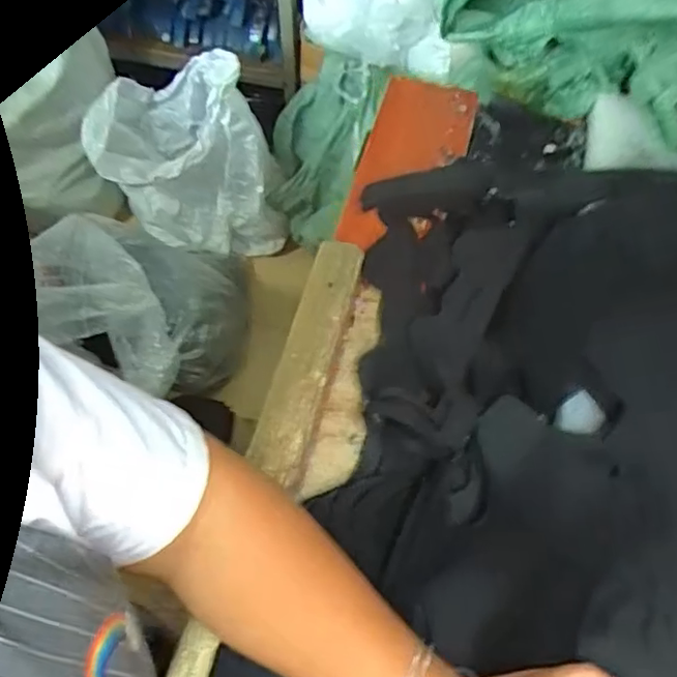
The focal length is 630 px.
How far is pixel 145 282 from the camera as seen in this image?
4.496 feet

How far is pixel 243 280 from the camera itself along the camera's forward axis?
1.785 metres

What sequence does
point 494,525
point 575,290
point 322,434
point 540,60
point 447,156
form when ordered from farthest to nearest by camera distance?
1. point 540,60
2. point 447,156
3. point 575,290
4. point 322,434
5. point 494,525

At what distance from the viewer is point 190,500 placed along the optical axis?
1.153 feet

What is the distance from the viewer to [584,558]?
0.444 meters

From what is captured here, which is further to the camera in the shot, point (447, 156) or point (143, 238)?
point (143, 238)

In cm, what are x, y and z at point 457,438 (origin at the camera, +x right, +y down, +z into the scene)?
(9.0, 7.5, 47.8)

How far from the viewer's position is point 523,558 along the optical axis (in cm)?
45.6

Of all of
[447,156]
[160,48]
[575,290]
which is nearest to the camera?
[575,290]

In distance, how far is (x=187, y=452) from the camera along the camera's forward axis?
35.7cm

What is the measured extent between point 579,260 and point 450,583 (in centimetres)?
33.6

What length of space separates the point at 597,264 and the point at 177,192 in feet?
3.936

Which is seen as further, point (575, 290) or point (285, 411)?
point (575, 290)

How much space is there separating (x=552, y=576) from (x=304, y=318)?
274mm

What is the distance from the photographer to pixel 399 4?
4.310 feet

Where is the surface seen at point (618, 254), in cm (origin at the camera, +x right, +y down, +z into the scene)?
(27.0, -8.1, 61.0)

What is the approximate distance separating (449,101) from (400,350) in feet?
1.094

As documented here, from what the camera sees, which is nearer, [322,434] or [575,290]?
[322,434]

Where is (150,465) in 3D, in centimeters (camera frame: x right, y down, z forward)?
(-9.8, 6.6, 33.1)

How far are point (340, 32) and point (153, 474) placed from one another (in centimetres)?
131.3

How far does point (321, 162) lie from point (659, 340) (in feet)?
3.493

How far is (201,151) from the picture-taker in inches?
55.13

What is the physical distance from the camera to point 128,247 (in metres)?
1.414
